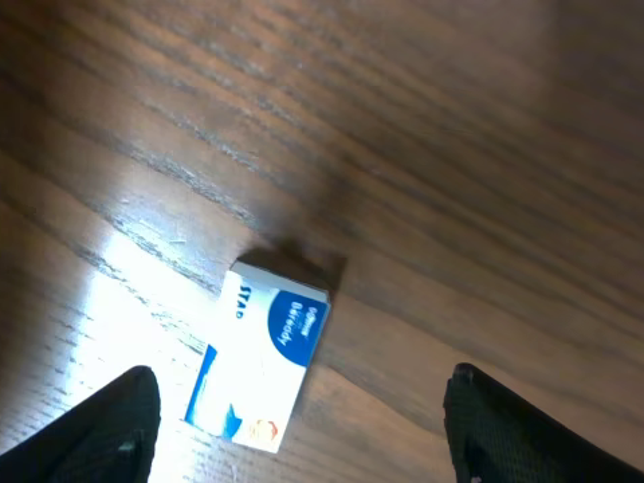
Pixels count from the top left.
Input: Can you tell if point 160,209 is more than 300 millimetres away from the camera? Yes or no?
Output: no
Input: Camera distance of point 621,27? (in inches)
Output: about 5.0 inches
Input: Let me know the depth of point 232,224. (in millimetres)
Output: about 134 millimetres
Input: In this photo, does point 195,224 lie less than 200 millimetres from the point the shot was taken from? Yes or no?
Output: yes
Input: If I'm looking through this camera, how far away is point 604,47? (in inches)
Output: about 5.0 inches
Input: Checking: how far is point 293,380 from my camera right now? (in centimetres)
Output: about 12.9 centimetres
